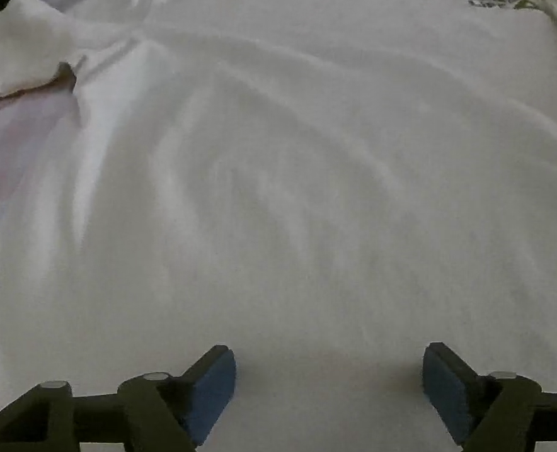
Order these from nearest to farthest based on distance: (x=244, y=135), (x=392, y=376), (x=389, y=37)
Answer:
(x=392, y=376) → (x=244, y=135) → (x=389, y=37)

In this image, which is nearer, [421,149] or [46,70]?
[421,149]

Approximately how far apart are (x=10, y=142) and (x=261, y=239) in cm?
19.8

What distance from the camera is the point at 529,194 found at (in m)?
0.199

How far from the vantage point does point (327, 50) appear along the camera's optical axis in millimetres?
298

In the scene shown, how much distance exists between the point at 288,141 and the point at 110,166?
94 millimetres

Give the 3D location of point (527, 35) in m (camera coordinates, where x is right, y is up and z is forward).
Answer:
(0.187, 0.150, 0.306)

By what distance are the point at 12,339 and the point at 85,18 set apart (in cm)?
33.6

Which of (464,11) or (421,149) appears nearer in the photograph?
(421,149)

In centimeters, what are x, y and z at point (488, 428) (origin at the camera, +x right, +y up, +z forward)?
(3.7, -3.6, 7.3)

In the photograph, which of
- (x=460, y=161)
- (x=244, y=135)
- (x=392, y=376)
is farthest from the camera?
(x=244, y=135)

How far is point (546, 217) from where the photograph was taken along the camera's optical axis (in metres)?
0.189

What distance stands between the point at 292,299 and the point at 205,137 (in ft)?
0.362

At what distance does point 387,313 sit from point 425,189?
6.8cm

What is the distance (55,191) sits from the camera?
0.748 ft

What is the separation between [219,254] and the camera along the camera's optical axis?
0.635ft

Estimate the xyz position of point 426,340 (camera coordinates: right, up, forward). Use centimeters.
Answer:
(5.2, -4.1, 15.9)

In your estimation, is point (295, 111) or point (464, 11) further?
point (464, 11)

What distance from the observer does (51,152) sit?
0.818 ft

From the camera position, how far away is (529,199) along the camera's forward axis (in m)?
0.197

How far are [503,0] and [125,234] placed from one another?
366 mm

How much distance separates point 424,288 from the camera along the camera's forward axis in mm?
173

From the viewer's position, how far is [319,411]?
147 millimetres
